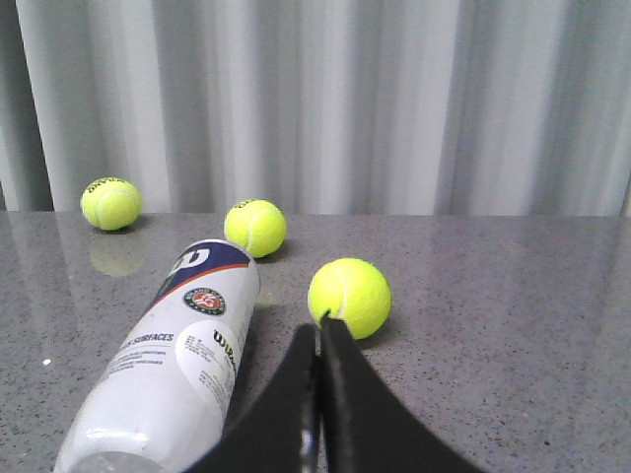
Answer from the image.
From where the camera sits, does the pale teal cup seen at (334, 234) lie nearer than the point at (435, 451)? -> No pale teal cup in view, so I can't say.
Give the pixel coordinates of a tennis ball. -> (350, 297)
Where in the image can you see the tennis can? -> (169, 370)
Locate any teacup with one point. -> I don't see the teacup anywhere in the frame.
